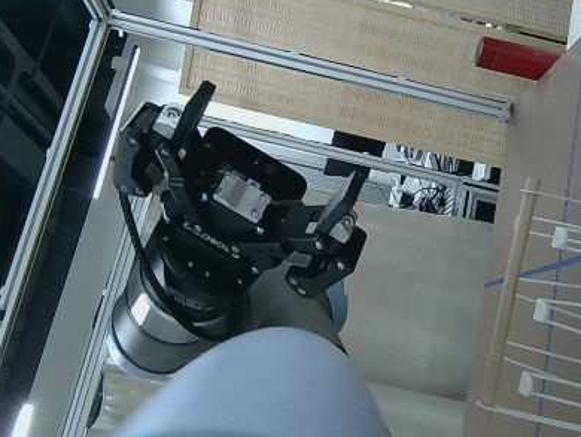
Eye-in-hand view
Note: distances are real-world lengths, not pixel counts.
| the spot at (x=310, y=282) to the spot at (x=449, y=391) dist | 1.65 m |
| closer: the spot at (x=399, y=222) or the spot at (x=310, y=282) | The spot at (x=310, y=282) |
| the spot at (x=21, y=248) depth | 1.26 m |
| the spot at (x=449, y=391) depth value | 1.96 m |
